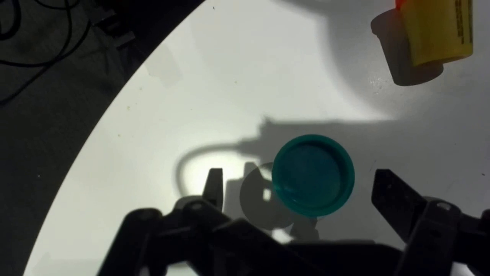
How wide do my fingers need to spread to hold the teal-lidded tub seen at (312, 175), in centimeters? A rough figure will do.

about 5 centimeters

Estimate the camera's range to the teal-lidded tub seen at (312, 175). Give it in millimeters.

about 182 millimeters

